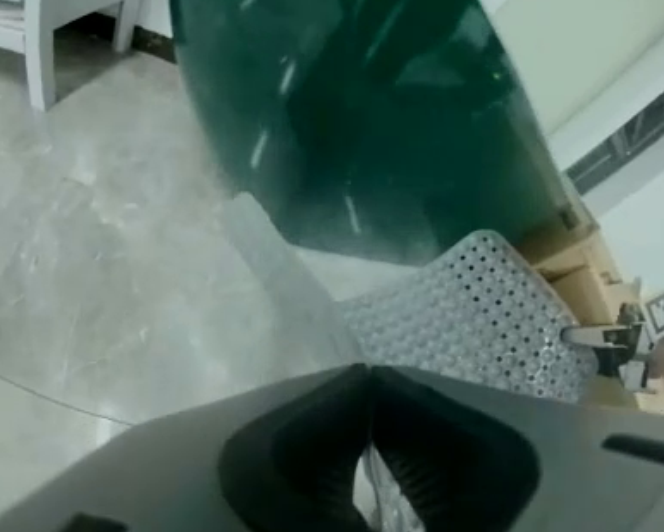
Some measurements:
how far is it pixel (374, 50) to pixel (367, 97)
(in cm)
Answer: 5.8 centimeters.
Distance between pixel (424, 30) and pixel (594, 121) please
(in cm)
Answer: 144.0 centimeters.
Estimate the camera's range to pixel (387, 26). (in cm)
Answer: 18.9 centimeters.
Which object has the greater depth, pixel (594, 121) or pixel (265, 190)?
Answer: Pixel (594, 121).
